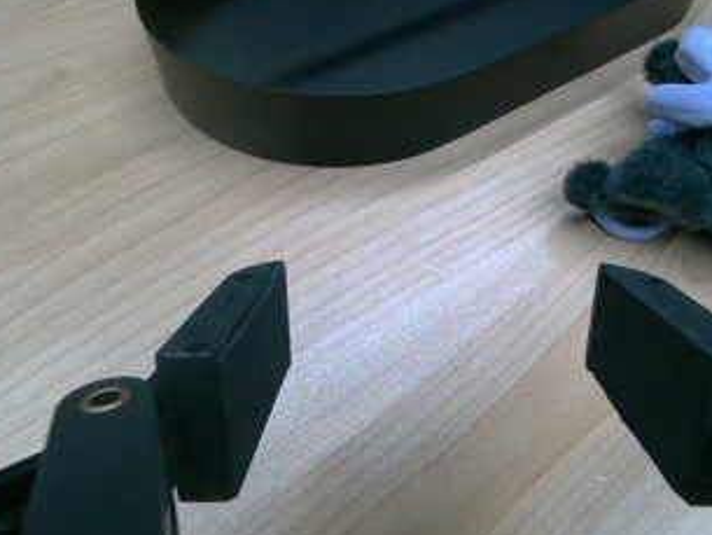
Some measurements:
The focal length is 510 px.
- How far does pixel (x=692, y=33) lie from the point of view of this shot (cm)? Roughly is fine. Use a full sentence.
- Pixel (x=692, y=33) sits 16 cm from the camera.
- In this picture, how far from the camera is pixel (x=696, y=80) (cm)? Roughly is fine. Use a full sentence.
- The distance between the lens and pixel (x=696, y=80) is 16 cm.
- Depth estimate for pixel (x=678, y=372), please. Report lengths in cm. Roughly is fine. Use a full sentence.
- The camera is separated from pixel (x=678, y=372) by 7 cm.
